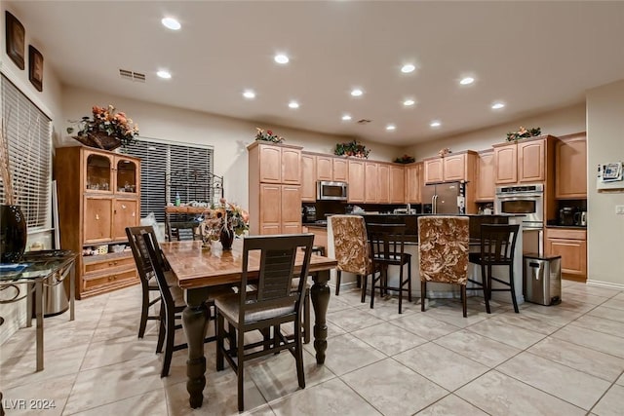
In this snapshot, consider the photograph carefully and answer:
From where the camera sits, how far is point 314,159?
246 inches

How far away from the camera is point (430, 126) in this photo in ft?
20.4

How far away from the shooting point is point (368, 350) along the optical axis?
90.4 inches

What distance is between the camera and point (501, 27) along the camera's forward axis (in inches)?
112

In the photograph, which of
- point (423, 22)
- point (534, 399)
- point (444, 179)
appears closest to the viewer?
point (534, 399)

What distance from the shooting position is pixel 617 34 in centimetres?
296

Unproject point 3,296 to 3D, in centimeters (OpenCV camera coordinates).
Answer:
(-259, 74, 241)

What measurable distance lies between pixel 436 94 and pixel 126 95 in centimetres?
484

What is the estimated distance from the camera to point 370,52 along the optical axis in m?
3.29

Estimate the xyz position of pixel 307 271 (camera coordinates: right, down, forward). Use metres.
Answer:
(-0.03, 0.39, 1.77)

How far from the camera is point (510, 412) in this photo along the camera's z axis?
159 centimetres

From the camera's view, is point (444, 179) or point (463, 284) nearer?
point (463, 284)

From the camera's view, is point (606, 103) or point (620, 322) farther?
point (606, 103)

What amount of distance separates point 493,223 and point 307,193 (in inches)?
143

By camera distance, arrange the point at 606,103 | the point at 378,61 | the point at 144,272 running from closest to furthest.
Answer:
the point at 144,272
the point at 378,61
the point at 606,103

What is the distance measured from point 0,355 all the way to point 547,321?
482cm

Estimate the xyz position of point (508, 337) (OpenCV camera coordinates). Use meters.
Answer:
(1.73, 1.14, 2.53)

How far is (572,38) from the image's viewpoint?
9.90 feet

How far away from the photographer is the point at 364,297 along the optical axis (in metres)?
3.50

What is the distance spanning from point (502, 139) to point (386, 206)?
9.75 feet

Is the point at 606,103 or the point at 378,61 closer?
the point at 378,61

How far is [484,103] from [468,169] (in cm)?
163

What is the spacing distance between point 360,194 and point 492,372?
5140 millimetres
